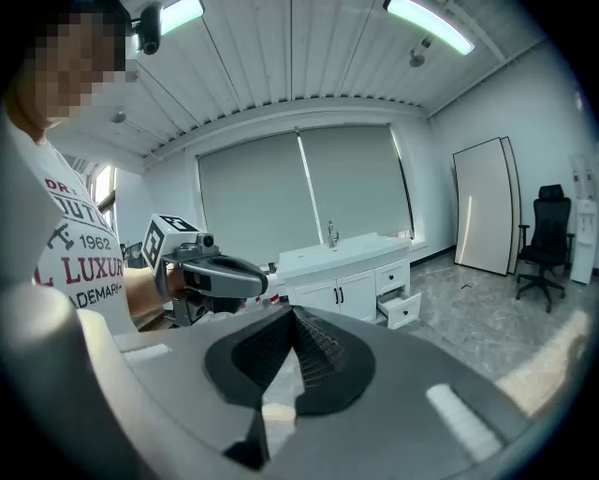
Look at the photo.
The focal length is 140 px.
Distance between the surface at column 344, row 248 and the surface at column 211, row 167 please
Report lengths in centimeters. 234.3cm.
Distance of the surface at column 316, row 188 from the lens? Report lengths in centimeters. 209.5cm.
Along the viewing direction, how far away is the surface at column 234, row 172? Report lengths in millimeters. 2013mm.
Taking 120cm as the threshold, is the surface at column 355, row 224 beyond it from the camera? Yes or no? Yes.
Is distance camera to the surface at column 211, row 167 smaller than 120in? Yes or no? Yes.
